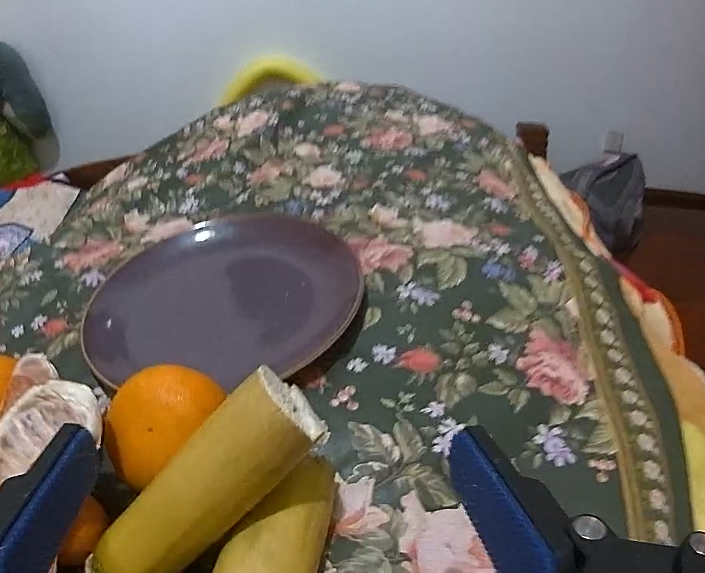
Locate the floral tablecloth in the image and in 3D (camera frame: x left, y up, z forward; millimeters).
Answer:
[470, 263], at (-90, 18, 342)

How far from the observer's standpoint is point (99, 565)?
132 millimetres

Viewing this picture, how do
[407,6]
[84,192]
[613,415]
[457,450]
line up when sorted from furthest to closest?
[407,6] → [84,192] → [613,415] → [457,450]

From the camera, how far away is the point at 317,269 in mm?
325

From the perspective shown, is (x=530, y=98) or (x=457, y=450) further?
(x=530, y=98)

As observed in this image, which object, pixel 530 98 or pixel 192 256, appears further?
pixel 530 98

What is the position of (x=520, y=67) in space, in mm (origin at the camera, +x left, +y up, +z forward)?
(-600, 739, 1375)

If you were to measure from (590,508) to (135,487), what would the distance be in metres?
0.219

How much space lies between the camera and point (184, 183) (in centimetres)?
50.4

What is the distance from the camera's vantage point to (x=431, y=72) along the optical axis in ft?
4.598

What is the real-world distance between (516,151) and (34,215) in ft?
3.191

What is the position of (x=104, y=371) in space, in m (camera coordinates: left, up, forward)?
(0.146, -0.050, 0.242)

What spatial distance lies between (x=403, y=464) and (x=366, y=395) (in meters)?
0.047

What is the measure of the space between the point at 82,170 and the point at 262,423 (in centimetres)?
105.9

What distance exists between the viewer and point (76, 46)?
1.260 meters

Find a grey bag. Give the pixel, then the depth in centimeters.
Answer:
[608, 196], 126.4 centimeters

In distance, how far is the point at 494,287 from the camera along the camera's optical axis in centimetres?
32.7

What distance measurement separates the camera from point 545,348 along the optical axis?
283mm

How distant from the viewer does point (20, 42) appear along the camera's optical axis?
120.8cm

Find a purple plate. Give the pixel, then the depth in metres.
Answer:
(221, 300), 0.313 metres
